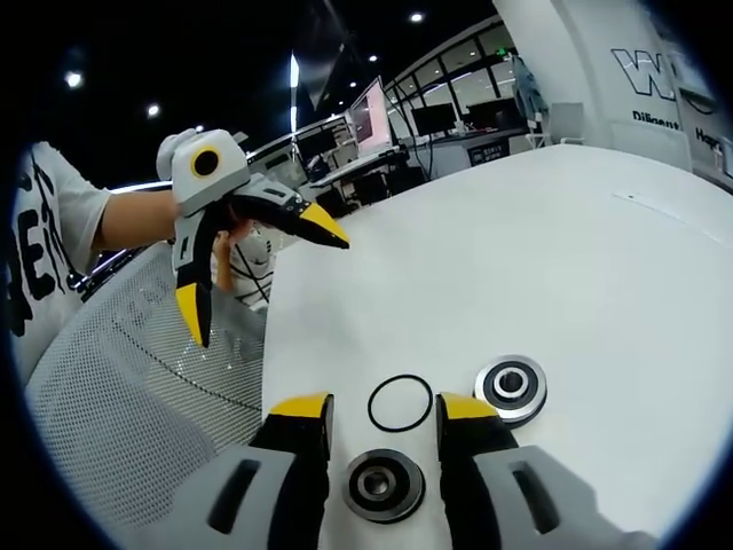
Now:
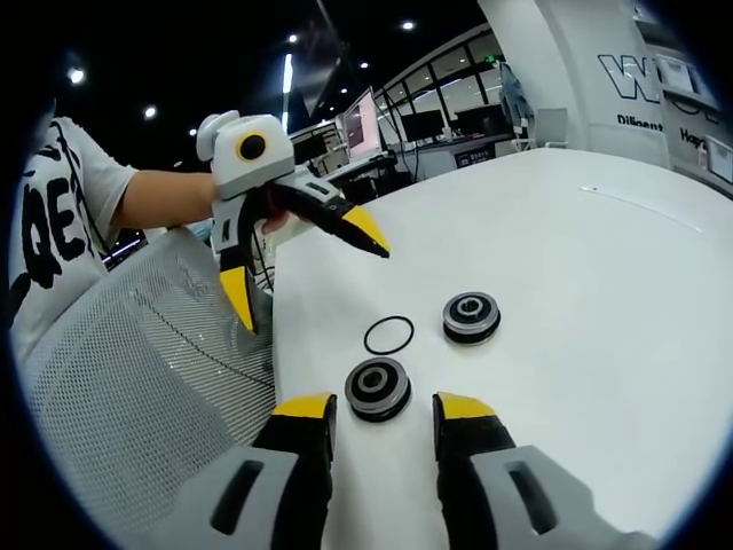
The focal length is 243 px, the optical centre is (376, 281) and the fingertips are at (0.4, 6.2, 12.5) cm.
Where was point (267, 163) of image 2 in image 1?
[222, 176]
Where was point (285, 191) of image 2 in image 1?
[244, 201]
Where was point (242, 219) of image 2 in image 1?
[199, 235]
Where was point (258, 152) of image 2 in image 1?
[212, 168]
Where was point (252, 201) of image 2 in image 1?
[211, 215]
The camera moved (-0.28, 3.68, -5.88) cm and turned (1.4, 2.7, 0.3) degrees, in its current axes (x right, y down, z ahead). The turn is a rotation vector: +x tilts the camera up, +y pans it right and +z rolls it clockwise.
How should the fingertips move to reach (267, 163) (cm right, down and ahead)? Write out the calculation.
Match in image 1: (222, 176)
Lens distortion: too large to triangulate
Depth by eye ≈ 17.6 cm
Right of the camera ≈ -9.4 cm
Down from the camera ≈ -10.2 cm
Offset = (right, down, depth) − fingertips = (-9.4, -10.2, 17.6) − (0.4, 6.2, 12.5) = (-9.8, -16.4, 5.1) cm
If I closed now, would that point be between the fingertips? no
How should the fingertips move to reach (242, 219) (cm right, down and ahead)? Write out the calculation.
Match in image 1: (199, 235)
Lens distortion: too large to triangulate
Depth by eye ≈ 17.7 cm
Right of the camera ≈ -11.2 cm
Down from the camera ≈ -5.2 cm
Offset = (right, down, depth) − fingertips = (-11.2, -5.2, 17.7) − (0.4, 6.2, 12.5) = (-11.6, -11.4, 5.2) cm
If I closed now, would that point be between the fingertips? no
